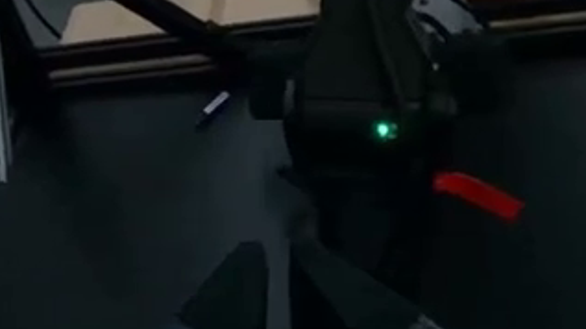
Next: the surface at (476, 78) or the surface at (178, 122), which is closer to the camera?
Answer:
It's the surface at (476, 78).
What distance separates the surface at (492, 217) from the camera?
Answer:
About 459 millimeters.
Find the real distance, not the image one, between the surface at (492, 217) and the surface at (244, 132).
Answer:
Roughly 216 millimeters in a straight line.
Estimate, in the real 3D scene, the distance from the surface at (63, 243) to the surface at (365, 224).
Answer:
My estimate is 256 millimeters.
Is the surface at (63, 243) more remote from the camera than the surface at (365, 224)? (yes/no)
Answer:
Yes.
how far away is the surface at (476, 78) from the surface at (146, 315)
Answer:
Just about 289 millimeters.
